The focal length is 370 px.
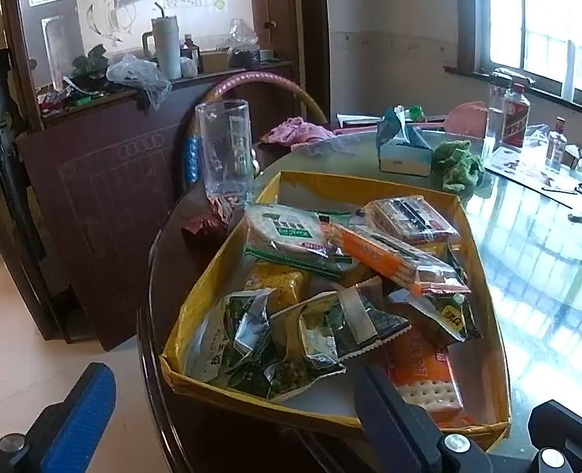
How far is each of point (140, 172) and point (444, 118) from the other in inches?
39.24

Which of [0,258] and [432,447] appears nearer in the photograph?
[432,447]

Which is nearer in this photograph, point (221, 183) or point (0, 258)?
point (221, 183)

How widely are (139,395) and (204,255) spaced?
885mm

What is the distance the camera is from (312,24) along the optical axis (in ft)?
5.612

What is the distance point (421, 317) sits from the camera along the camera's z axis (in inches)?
9.52

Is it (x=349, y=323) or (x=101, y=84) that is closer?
(x=349, y=323)

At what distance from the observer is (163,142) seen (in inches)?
49.73

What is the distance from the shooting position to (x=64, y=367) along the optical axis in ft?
3.600

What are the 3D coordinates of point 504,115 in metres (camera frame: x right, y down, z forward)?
(0.567, -0.322, 0.813)

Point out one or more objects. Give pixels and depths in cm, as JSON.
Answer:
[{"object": "yellow cardboard tray", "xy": [215, 294], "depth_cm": 28.6}, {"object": "orange cracker pack", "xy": [424, 372], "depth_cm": 22.2}]

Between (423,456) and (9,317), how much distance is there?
1.807m

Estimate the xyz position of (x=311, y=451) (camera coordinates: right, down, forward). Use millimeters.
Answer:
(18, 137, 209)

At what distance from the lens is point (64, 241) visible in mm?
1074

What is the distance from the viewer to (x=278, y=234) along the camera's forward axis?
0.999 feet

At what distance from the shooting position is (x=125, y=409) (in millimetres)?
993

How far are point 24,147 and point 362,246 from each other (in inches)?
43.19

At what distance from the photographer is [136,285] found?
130.3 centimetres
